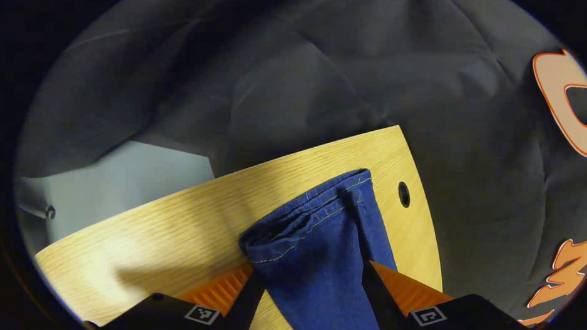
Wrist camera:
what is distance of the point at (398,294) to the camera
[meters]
0.079 m from the camera.
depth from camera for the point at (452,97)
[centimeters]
Somewhere near 31.3 cm.
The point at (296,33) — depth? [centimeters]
Roughly 39.5 cm from the viewpoint.
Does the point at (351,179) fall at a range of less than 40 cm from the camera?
Yes.
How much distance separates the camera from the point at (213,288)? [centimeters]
It's roughly 9.2 cm from the lens.
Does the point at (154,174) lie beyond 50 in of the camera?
No.
